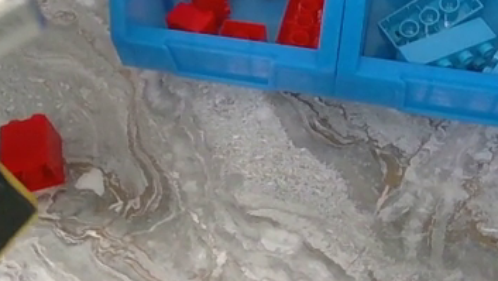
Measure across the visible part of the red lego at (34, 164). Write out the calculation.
Physical span ≈ 4.8 cm
Edges: (22, 120), (41, 189)
Span in the image = √((41 − 22)² + (189 − 120)²) = 72 px
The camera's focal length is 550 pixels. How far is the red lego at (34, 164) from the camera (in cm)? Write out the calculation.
Distance from the camera = focal length × physical span / span in the image = 550 × 4.8 / 72 = 36.7 cm
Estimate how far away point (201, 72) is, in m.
0.381
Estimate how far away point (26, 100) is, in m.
0.420
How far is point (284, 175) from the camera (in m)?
0.362
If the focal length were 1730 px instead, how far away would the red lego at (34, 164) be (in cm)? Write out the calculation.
Distance from the camera = focal length × physical span / span in the image = 1730 × 4.8 / 72 = 115.3 cm
